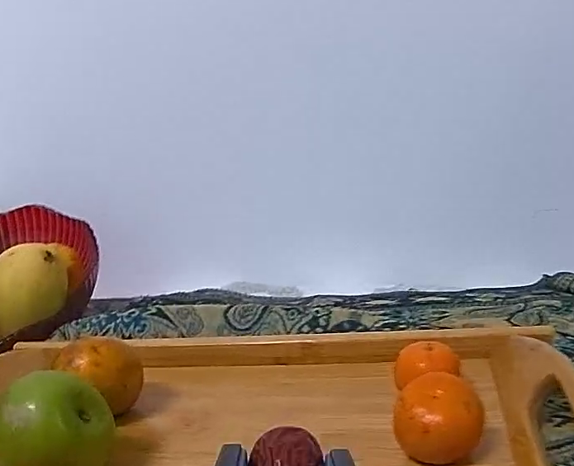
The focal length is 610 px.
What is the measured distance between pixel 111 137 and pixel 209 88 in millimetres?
136

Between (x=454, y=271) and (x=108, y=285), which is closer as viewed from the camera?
(x=454, y=271)

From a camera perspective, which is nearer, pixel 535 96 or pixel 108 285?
pixel 535 96

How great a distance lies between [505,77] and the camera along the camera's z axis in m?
0.61

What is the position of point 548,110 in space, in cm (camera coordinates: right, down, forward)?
(27.7, -13.6, 60.9)

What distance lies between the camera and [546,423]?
0.927ft

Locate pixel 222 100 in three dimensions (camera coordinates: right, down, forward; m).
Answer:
(-0.072, -0.151, 0.682)

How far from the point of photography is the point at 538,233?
0.63 meters

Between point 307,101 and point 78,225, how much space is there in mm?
275

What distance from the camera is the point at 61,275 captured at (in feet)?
1.65

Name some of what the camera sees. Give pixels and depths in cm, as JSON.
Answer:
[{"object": "tray", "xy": [294, 397], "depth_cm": 34.2}]

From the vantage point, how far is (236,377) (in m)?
0.38

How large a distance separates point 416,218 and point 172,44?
0.34m

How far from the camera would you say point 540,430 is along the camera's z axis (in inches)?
10.65

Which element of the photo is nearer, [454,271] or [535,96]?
[535,96]

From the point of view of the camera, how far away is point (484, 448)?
26.6cm

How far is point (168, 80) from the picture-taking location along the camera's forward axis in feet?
2.26

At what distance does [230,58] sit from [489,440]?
1.709ft
